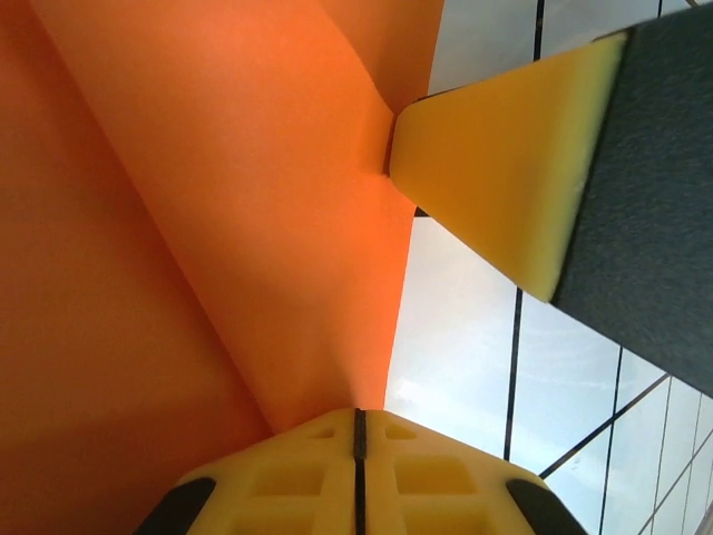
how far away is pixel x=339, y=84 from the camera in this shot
Roughly 8.0 cm.
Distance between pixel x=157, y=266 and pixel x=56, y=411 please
Approximately 2.4 cm.
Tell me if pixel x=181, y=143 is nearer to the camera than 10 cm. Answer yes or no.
Yes
